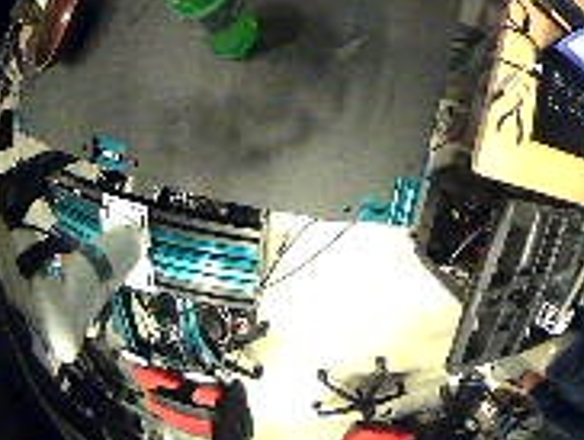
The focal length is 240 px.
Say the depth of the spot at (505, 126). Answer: About 35.5 centimeters
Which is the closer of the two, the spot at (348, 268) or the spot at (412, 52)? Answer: The spot at (412, 52)
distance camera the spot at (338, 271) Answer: About 164.0 centimeters
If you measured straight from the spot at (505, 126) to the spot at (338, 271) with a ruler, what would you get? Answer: About 139.8 centimeters
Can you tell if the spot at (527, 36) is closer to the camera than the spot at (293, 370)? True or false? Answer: True
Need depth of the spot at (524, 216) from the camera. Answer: About 37.2 centimeters
